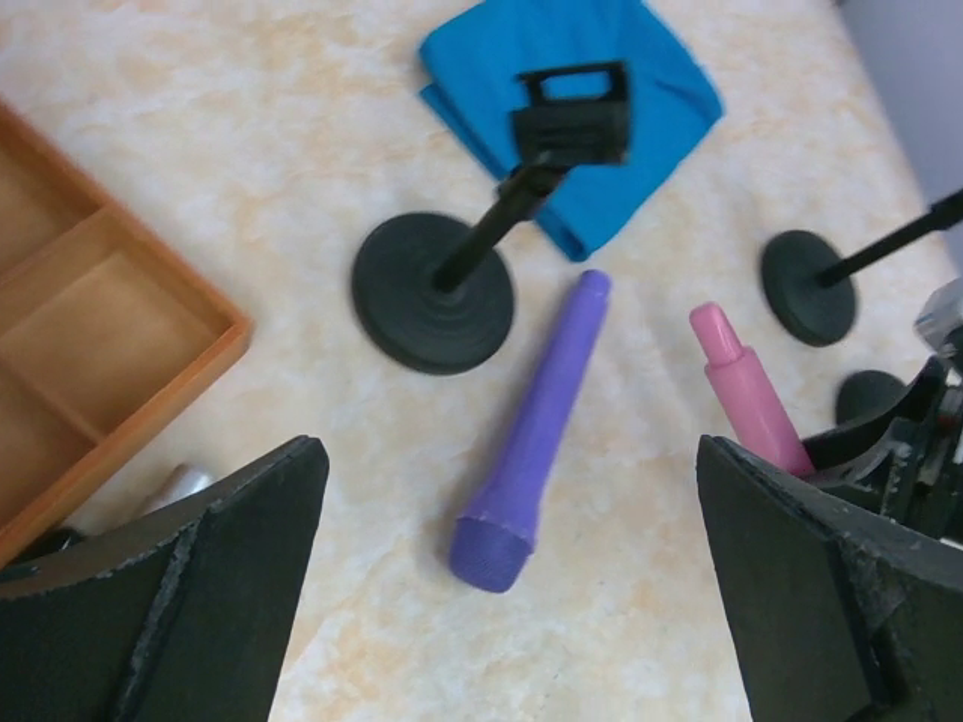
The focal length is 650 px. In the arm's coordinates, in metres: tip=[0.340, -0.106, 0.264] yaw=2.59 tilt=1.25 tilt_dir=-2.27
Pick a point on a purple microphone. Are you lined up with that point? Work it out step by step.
Purple microphone: at (495, 533)
Going straight down, the gripper lands at: (328, 535)
Offset right in the picture ≈ 0.084 m
Offset up in the picture ≈ 0.001 m
Picture right, in the arm's axes = (cos(yaw), sin(yaw)) = (cos(2.59), sin(2.59)) = (-0.852, 0.524)
Picture up, in the arm's axes = (-sin(yaw), cos(yaw)) = (-0.524, -0.852)
Move = offset right × picture right + offset up × picture up = 0.084 × (-0.852, 0.524) + 0.001 × (-0.524, -0.852) = (-0.072, 0.043) m
Goal = tip + move = (0.340, -0.106) + (-0.072, 0.043) = (0.268, -0.063) m
Length of the move = √((-0.072)² + 0.043²) = 0.084 m
Lined up (within 0.02 m)? 0.084 ≥ 0.02, so no
